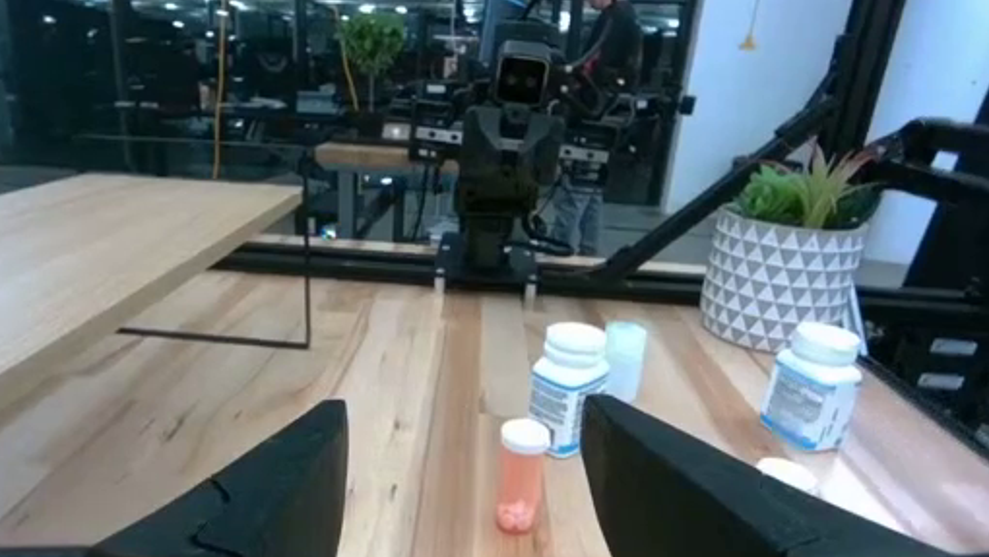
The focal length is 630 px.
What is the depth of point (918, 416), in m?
0.501
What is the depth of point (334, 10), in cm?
303.5
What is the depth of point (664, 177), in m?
3.871
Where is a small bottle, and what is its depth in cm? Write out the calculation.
Position in the image: (526, 435)
Edges: (519, 533), (526, 419)
Size in pixels = √((526 − 519)² + (533 − 419)²) = 114 px
True size ≈ 6.7 cm
Depth = focal length × true size / size in pixels = 630 × 6.7 / 114 = 37.0 cm
